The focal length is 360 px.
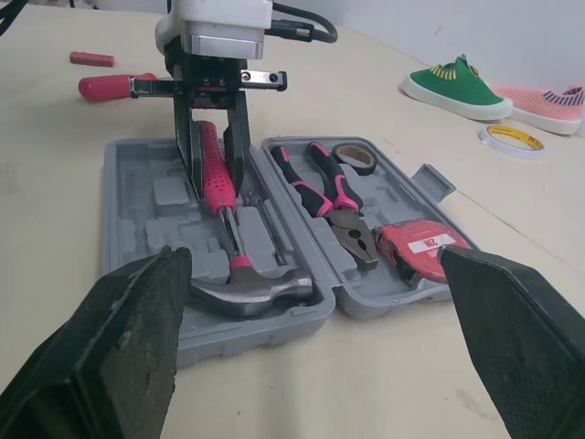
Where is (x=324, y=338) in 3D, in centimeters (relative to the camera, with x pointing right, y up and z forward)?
(1.5, -6.3, 18.8)

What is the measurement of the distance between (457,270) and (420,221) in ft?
0.56

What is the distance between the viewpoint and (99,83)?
1.188ft

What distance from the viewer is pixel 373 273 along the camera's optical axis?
0.735ft

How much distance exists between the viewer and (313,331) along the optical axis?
0.19m

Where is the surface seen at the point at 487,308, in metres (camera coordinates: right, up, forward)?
(0.042, -0.019, 0.077)

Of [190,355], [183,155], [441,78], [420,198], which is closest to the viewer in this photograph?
[190,355]

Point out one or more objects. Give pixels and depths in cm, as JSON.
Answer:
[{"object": "loose screwdriver", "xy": [111, 88], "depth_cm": 37.1}]

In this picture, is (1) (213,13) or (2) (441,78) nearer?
(1) (213,13)

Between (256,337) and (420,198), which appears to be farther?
(420,198)

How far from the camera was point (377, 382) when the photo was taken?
0.570ft

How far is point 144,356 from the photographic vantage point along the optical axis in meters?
0.07

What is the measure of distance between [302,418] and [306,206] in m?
0.14

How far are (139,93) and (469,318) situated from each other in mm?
234

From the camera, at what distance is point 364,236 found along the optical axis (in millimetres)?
240

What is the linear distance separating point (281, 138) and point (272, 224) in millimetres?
120

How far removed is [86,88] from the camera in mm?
355

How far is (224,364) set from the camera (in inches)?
6.62
